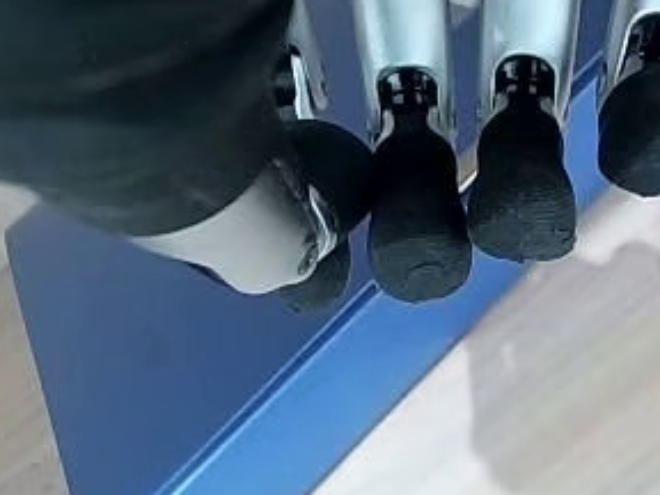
### Does point [200, 95] appear closer to the camera than point [431, 101] in this picture? Reply YES or NO.
YES.

### Which object lies further away from the lens, point [441, 143] or point [553, 324]?
Point [553, 324] is more distant.

### Q: distance between point [601, 422] and point [200, 95], in inches?
It comes to 7 in.

### Which one's further back, point [406, 179] or point [601, 422]?
Point [601, 422] sits farther back.

### How far into the scene is point [154, 67], counting from the camera, in inches?
The camera is 2 in from point [154, 67].

